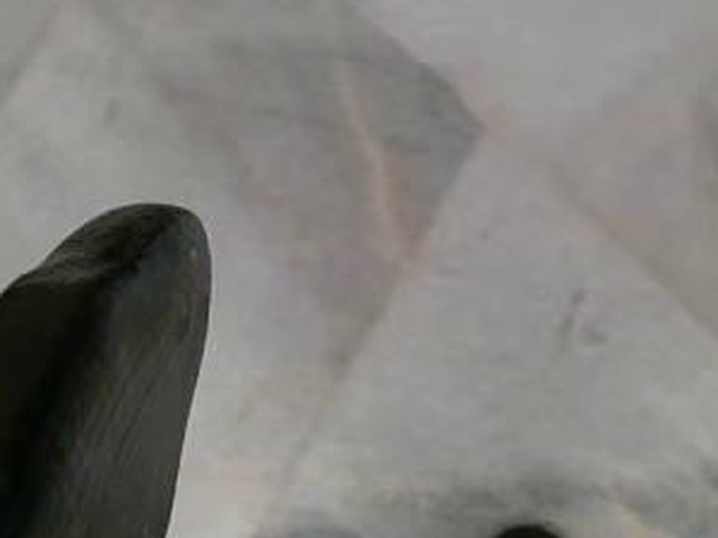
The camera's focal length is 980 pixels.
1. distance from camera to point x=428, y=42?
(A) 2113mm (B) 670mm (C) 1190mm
B
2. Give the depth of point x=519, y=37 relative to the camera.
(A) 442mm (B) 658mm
B
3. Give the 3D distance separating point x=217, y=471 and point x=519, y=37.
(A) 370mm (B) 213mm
A
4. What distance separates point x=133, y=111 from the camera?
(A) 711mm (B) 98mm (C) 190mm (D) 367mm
A
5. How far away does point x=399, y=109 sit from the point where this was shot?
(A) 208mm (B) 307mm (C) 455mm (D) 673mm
D
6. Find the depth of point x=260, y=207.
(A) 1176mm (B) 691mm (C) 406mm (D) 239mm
B
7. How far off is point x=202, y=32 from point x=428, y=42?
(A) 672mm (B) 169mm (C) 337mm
B
